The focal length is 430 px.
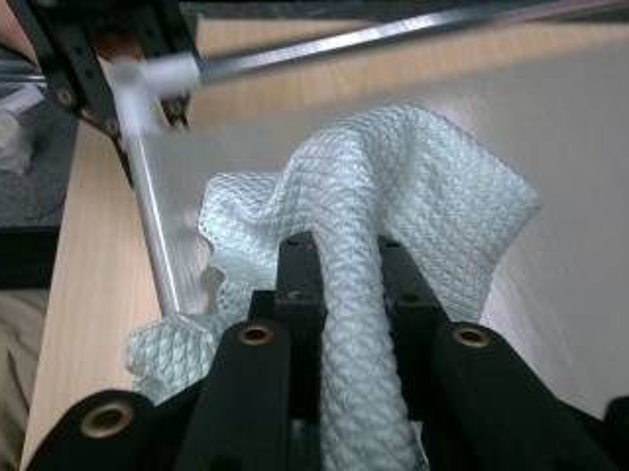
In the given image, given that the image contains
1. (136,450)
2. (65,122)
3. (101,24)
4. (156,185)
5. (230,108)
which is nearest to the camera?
(136,450)

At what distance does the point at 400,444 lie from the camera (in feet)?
0.21

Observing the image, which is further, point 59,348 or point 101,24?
point 59,348

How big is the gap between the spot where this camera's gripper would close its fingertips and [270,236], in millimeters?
22

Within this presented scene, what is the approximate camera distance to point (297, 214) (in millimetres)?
119

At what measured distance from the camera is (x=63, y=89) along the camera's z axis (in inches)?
7.03

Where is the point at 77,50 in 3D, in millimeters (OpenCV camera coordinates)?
(-102, -80, 178)

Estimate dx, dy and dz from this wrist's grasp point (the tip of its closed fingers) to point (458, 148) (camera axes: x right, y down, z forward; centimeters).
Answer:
(4.6, -3.7, 3.9)

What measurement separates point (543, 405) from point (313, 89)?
1.236 ft

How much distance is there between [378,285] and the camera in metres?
0.08

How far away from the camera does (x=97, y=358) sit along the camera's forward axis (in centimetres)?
28.6

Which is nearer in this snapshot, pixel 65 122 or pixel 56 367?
pixel 56 367

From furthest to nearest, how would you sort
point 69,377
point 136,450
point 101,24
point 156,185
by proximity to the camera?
1. point 69,377
2. point 101,24
3. point 156,185
4. point 136,450

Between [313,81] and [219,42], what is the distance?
100 mm

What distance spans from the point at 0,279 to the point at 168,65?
463 millimetres

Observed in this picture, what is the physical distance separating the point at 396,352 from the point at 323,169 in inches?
2.05

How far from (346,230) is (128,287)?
10.32 inches

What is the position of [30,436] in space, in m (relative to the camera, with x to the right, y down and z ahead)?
(-0.181, 0.129, 0.263)

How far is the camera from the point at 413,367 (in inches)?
3.05

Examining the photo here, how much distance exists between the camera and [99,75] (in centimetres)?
18.0

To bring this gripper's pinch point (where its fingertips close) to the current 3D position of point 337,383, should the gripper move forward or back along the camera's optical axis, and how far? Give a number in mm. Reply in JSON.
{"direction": "back", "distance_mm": 41}

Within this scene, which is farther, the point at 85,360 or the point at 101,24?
the point at 85,360

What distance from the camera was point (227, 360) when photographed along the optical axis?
0.209 ft

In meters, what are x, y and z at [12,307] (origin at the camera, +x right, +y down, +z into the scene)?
(-0.272, 0.065, 0.372)

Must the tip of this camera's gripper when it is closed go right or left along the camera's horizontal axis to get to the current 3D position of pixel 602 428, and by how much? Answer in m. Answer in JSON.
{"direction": "right", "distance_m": 0.035}

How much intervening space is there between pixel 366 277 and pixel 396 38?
19.7cm

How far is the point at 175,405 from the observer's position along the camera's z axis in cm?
6.5
